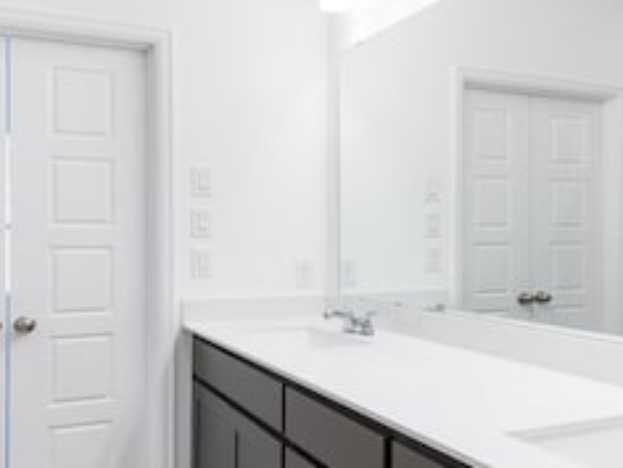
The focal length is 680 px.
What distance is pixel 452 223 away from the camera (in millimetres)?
2248

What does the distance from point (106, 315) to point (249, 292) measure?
1.86 ft

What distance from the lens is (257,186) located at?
2753mm

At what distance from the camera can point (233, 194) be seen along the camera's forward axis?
107 inches

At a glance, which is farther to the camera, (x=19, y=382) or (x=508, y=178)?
(x=19, y=382)

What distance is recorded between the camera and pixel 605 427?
1.30m

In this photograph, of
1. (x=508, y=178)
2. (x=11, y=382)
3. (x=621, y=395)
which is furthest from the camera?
(x=11, y=382)

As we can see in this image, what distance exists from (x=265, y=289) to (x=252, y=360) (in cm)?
81

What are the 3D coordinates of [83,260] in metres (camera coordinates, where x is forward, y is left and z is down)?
(2.59, 0.89, 0.10)

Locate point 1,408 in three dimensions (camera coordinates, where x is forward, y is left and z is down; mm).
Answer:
(2455, 1146, 643)

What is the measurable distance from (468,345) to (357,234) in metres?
0.76

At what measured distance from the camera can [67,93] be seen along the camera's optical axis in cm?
257

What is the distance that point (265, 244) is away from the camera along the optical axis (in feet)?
9.07

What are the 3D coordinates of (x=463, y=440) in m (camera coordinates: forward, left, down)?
(1.15, -0.26, 0.35)

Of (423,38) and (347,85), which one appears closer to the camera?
(423,38)

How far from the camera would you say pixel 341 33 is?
2.83 meters

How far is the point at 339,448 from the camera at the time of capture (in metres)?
1.49

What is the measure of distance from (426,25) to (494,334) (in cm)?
107

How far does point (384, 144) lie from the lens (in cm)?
260

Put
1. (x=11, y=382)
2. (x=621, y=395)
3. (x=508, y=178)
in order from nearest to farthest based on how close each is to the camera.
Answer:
1. (x=621, y=395)
2. (x=508, y=178)
3. (x=11, y=382)

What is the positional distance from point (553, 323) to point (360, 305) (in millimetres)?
961

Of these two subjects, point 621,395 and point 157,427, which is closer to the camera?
point 621,395

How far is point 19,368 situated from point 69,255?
0.46m
